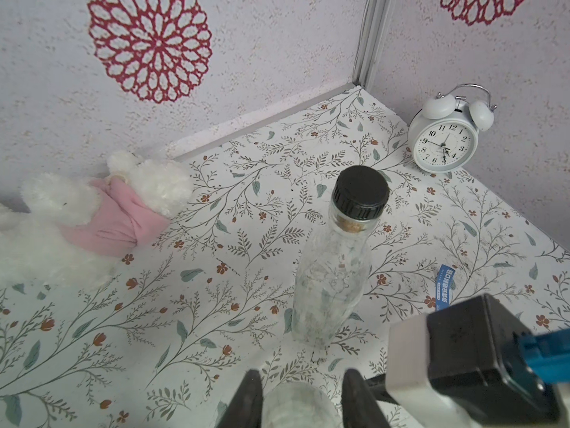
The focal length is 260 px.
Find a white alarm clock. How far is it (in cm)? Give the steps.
Pixel: (449, 122)
Endpoints: (422, 108), (477, 143)
Size in pixels = sqrt((477 - 422)^2 + (143 - 108)^2) = 65 px
Physical size: about 10.9 cm
Depth = focal length * physical size / size in pixels = 260 * 10.9 / 65 = 43.6 cm
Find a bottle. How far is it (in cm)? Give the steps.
Pixel: (333, 264)
Endpoints: (305, 245), (369, 266)
Size in pixels = sqrt((369 - 305)^2 + (266 - 245)^2) = 67 px
Physical size: about 5.0 cm
Depth = focal length * physical size / size in pixels = 260 * 5.0 / 67 = 19.4 cm
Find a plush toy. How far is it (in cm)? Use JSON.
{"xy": [61, 244], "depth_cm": 30.2}
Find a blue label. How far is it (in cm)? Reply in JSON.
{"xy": [444, 294], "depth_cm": 39.0}
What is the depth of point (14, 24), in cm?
30.0
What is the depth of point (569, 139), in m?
0.430
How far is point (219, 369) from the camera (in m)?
0.326
